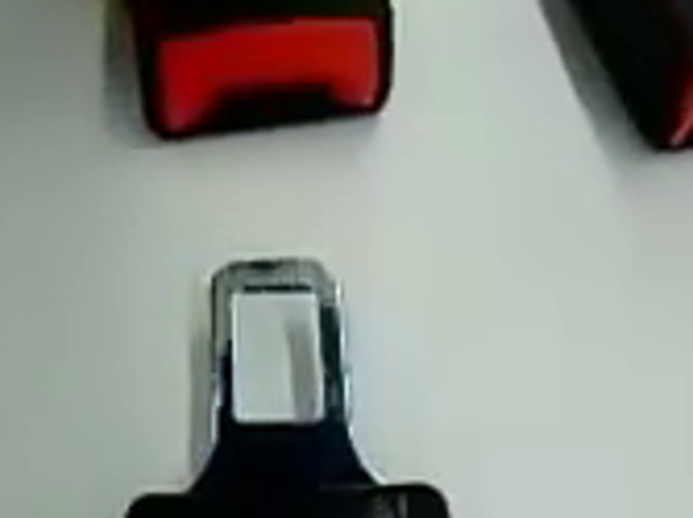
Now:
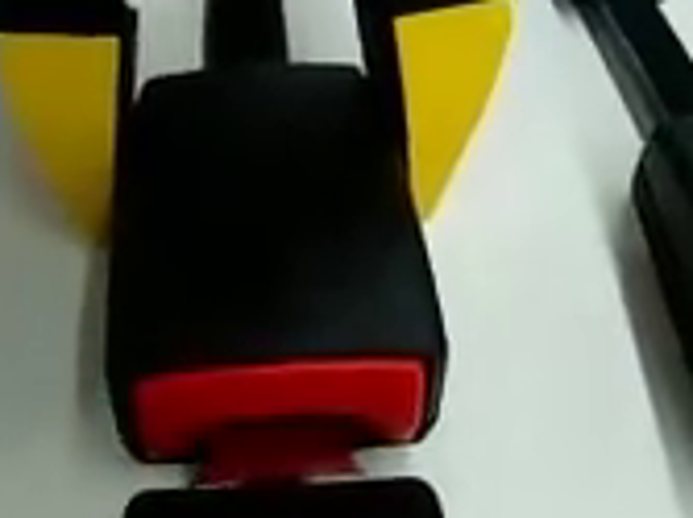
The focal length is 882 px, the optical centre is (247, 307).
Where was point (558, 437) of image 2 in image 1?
[490, 107]
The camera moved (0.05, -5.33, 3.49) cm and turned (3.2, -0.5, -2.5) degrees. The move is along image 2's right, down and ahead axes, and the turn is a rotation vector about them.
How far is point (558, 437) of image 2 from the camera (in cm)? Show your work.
Same point in image 1: (490, 107)
Lens distortion: too large to triangulate
Depth ~ 14.8 cm
